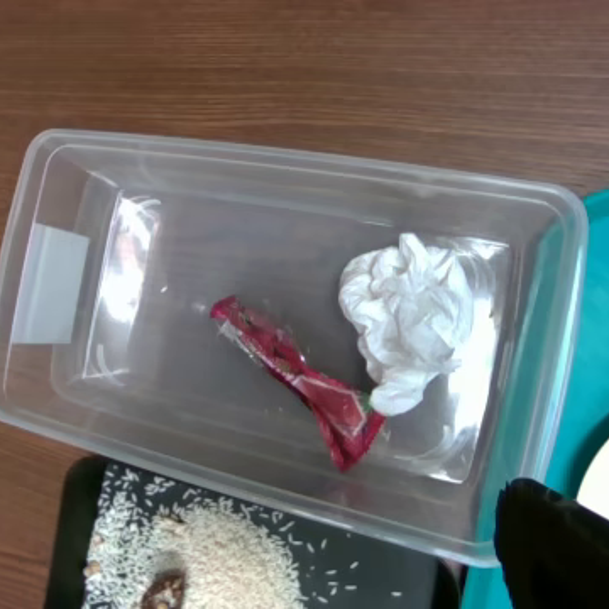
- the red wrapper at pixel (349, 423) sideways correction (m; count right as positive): +0.072
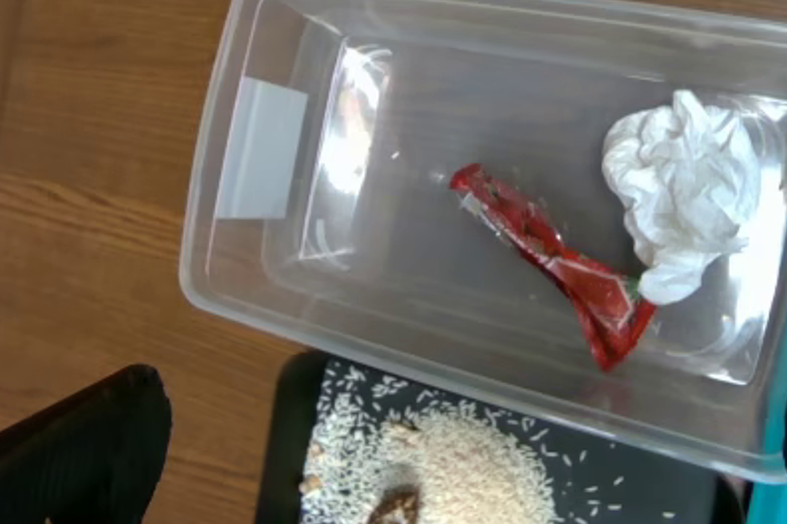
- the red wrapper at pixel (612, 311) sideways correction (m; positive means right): +0.073
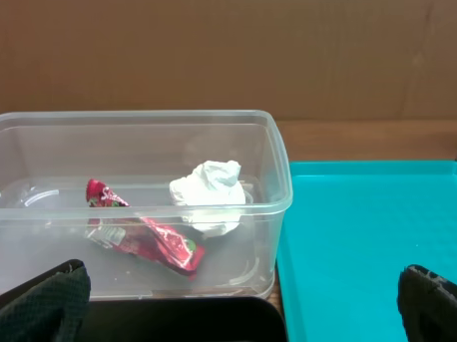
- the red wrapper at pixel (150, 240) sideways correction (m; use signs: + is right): -0.070
